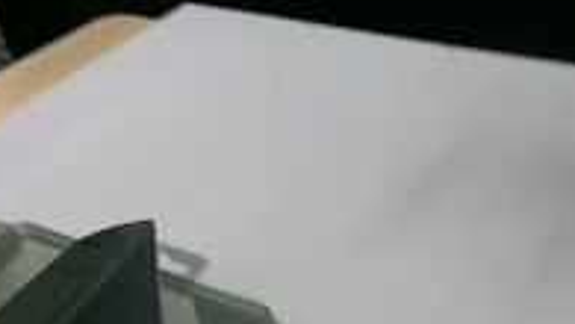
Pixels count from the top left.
Query: What depth would a depth sensor at the camera report for the spot at pixel (278, 237)? Give it in inches. Reply in plain English.
Result: Roughly 13.1 in from the viewpoint.
Query: checking depth order, the spot at pixel (81, 139) or the spot at pixel (464, 222) nearer the camera? Reply in plain English.
Result: Pretty sure it's the spot at pixel (464, 222).
Query: Compute the depth of the spot at pixel (42, 240) in camera coordinates. Give it in inches. Reply in plain English.
Result: 11.4 in from the camera.
Query: Quick check: how far is the spot at pixel (81, 139) from the spot at pixel (278, 237)? Give it in inches. Reply in plain English.
Result: Around 6.4 in.
Query: how far the spot at pixel (455, 234) from the spot at pixel (464, 222)
Give it in inches. Reply in plain English.
Result: Looks like 0.4 in.
